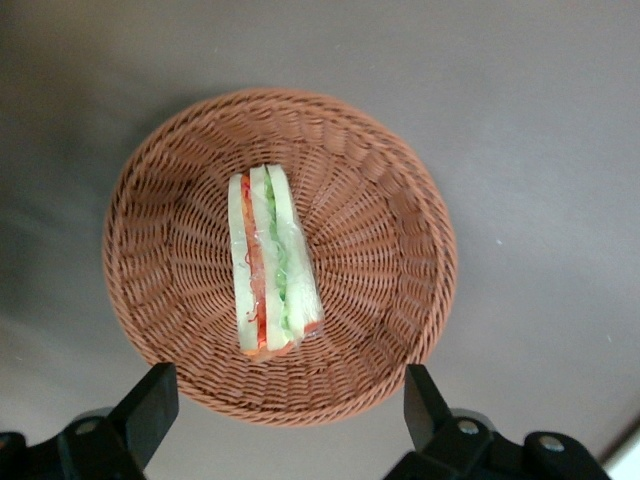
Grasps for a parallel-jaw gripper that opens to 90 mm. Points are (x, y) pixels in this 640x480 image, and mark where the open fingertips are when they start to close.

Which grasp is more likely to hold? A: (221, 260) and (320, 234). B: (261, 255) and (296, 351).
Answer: A

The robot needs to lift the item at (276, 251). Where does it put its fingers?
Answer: [[229, 280], [313, 251]]

